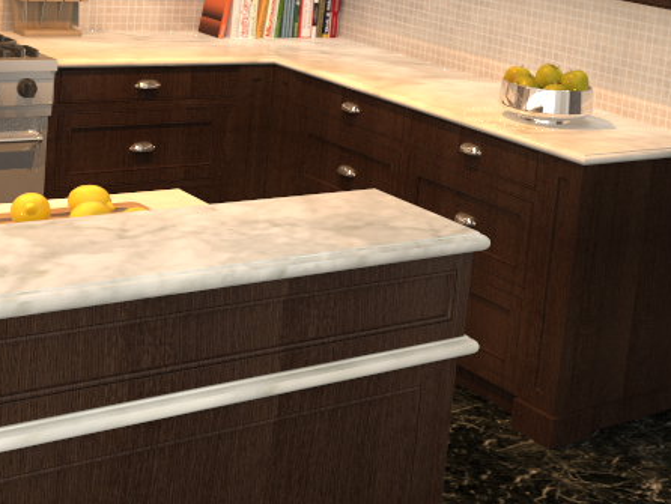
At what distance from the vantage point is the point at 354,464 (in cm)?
224

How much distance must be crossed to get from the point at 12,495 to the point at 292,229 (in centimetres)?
58

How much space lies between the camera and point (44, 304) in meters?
1.80

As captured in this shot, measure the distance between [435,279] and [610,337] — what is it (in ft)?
6.65

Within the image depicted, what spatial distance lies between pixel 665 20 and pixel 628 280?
894 mm

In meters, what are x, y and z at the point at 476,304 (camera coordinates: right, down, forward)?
(0.46, 0.17, 4.33)

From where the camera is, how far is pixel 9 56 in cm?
455

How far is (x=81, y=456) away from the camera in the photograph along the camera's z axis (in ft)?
6.32

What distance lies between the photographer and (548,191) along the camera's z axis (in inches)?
156

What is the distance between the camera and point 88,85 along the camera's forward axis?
4.73 meters

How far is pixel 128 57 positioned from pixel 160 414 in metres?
3.01

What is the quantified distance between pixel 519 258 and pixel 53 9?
217 cm

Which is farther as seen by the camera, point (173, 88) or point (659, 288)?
point (173, 88)

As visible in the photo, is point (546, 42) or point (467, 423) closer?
point (467, 423)

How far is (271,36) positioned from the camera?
5589 mm

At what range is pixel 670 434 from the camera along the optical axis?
424 cm

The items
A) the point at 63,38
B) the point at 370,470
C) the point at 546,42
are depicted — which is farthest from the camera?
the point at 63,38

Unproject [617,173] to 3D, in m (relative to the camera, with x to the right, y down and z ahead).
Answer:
(0.84, -0.23, 3.93)

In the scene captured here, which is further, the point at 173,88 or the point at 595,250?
the point at 173,88

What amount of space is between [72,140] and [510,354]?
1.73m

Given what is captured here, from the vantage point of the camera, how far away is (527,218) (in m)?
4.07

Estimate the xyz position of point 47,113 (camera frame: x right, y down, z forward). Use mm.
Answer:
(-977, -476, 4628)

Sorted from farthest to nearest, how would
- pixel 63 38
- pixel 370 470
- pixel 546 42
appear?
pixel 63 38 → pixel 546 42 → pixel 370 470
